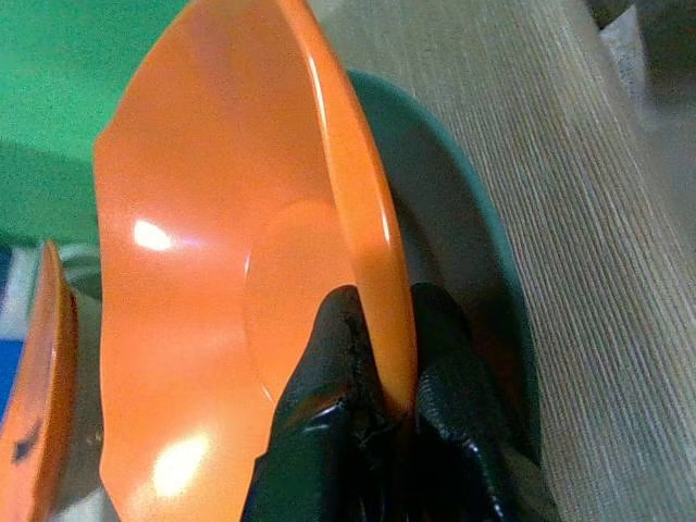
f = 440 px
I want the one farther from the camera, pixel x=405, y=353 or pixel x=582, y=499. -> Pixel x=582, y=499.
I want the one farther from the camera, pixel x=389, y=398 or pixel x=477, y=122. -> Pixel x=477, y=122.
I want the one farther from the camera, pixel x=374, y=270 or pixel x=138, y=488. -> Pixel x=138, y=488.
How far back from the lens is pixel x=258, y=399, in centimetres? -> Approximately 17.9 cm.
